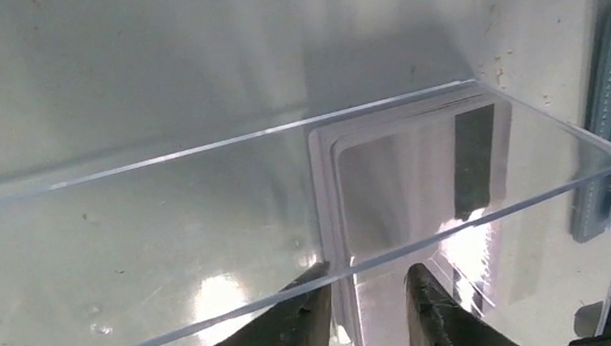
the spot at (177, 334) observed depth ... 6.0 inches.
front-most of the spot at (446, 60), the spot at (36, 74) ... The spot at (36, 74).
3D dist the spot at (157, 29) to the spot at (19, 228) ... 2.3 inches.
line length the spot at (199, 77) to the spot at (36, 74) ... 1.3 inches.
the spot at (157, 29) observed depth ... 4.7 inches.
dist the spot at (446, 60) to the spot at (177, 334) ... 4.5 inches.
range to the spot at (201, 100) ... 5.1 inches.
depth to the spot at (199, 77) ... 5.0 inches.
